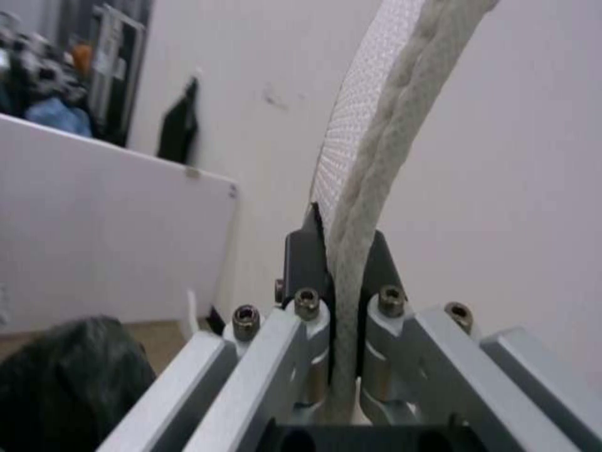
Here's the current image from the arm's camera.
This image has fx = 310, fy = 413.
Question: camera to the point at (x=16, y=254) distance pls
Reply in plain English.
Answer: The camera is 717mm from the point at (x=16, y=254).

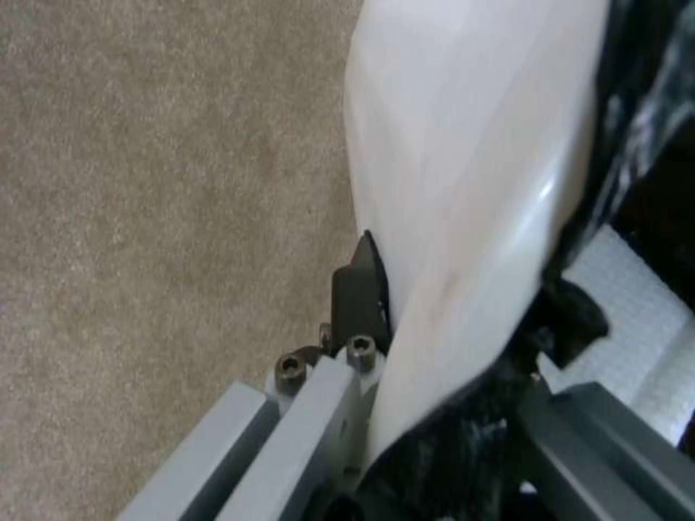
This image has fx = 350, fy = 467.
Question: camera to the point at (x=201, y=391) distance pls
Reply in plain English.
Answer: The camera is 368mm from the point at (x=201, y=391).

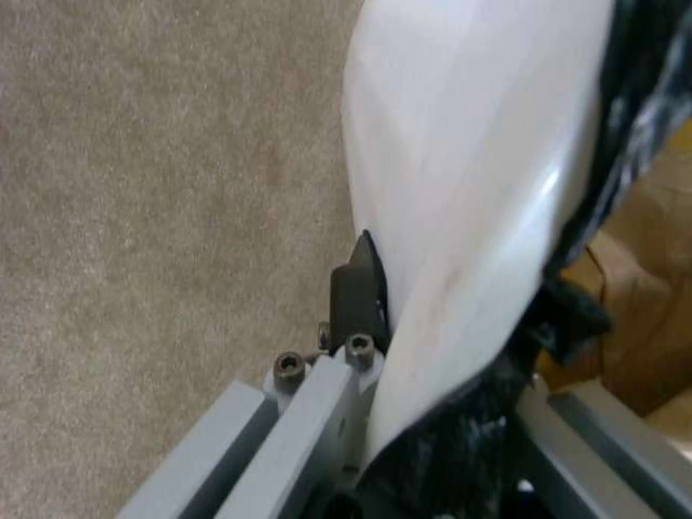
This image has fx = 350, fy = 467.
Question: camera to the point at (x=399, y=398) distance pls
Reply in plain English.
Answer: The camera is 76mm from the point at (x=399, y=398).

